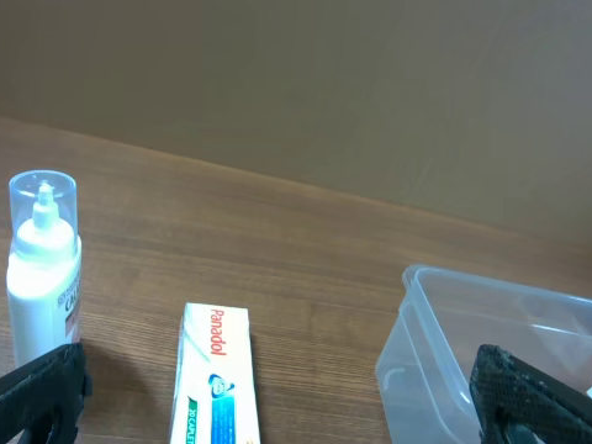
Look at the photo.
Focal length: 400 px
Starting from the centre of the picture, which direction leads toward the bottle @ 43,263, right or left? left
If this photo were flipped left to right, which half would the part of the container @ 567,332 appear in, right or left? left
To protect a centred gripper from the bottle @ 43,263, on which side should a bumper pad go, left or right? left
